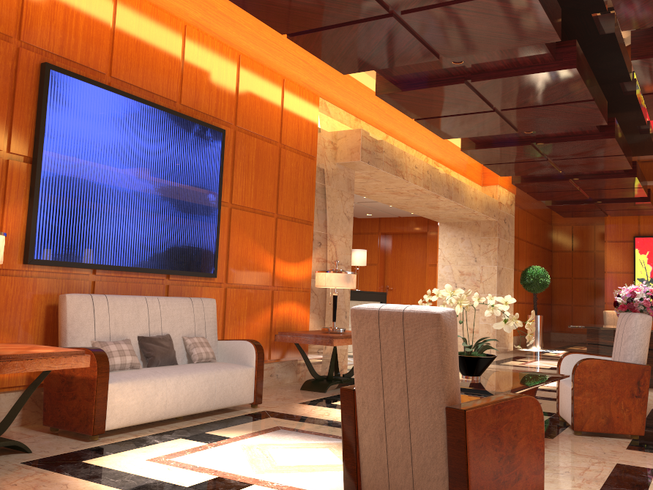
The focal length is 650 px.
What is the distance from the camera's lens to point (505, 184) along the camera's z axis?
13938mm

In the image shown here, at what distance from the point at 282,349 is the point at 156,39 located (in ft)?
11.5

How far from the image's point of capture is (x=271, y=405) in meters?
5.88

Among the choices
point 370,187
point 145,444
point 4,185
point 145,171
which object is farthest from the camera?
point 370,187

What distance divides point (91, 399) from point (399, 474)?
90.7 inches

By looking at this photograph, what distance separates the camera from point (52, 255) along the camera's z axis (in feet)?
15.5

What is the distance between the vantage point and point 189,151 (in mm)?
5940

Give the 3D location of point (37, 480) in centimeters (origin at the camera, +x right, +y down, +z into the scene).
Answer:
(-146, 119, 333)

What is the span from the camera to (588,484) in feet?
12.0

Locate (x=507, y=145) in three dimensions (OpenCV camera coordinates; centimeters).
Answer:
(264, -145, 939)

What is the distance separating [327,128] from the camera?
824 cm

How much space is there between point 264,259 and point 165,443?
2.99 m

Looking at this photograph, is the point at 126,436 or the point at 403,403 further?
the point at 126,436

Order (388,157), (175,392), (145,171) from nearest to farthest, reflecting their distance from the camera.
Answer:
(175,392), (145,171), (388,157)

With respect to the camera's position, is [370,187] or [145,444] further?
[370,187]

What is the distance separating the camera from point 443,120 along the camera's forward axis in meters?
8.17

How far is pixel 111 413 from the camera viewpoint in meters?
4.32

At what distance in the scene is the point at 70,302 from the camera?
462 centimetres

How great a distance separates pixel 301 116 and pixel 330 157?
2.77 ft

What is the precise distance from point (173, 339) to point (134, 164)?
1.48 meters

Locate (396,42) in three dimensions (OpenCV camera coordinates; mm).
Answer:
(625, -1813, 5755)

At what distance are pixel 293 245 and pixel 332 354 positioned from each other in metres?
1.39
